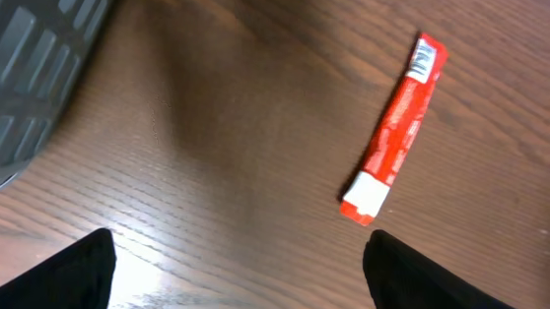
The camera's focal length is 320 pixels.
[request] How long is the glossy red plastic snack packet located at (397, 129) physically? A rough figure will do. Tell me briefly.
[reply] 6 inches, roughly.
